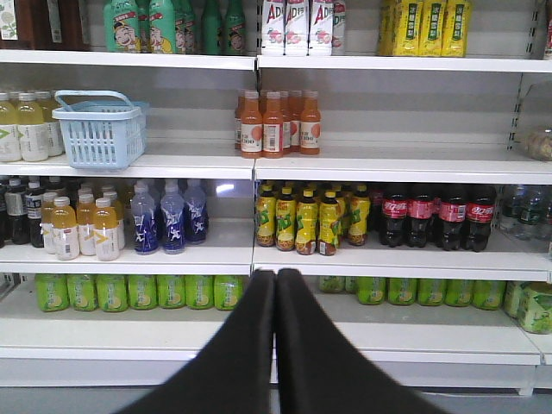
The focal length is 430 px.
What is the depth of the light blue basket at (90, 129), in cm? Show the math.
Physical size ≈ 22.8 cm
Edges: (61, 129), (144, 130)
Size in pixels = √((144 − 61)² + (130 − 129)²) = 83 px
Distance = focal length × physical size ÷ size in pixels = 430 × 22.8 ÷ 83 = 118.1 cm
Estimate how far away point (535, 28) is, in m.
1.360
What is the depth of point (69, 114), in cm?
104.6
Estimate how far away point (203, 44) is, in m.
1.359
